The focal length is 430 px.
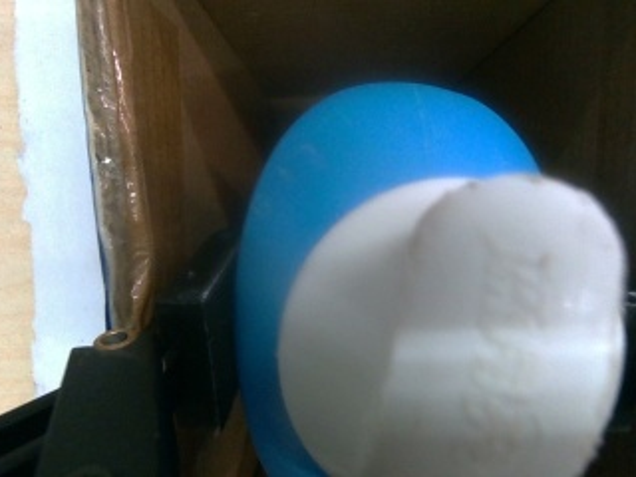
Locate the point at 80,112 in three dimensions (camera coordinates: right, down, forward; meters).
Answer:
(-0.127, -0.068, 0.237)

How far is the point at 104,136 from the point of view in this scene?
2.70 inches

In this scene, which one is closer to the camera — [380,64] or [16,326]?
[380,64]

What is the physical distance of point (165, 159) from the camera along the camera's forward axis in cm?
8.3

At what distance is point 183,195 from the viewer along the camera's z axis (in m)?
0.086

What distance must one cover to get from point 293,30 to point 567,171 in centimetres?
8.2

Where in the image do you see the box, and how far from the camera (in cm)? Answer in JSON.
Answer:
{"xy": [169, 179], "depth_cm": 8.5}

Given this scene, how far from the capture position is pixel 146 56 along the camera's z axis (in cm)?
7.7

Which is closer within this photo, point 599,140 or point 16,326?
point 599,140

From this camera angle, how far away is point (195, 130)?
0.326ft

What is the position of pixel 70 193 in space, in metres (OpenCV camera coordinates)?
(-0.135, -0.024, 0.243)

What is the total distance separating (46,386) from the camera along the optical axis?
261 millimetres

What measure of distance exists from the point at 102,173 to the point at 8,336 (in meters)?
0.257

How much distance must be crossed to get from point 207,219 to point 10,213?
225 mm

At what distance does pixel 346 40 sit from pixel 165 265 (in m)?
0.092

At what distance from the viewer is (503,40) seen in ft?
0.422

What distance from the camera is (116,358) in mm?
63

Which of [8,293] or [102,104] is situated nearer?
[102,104]
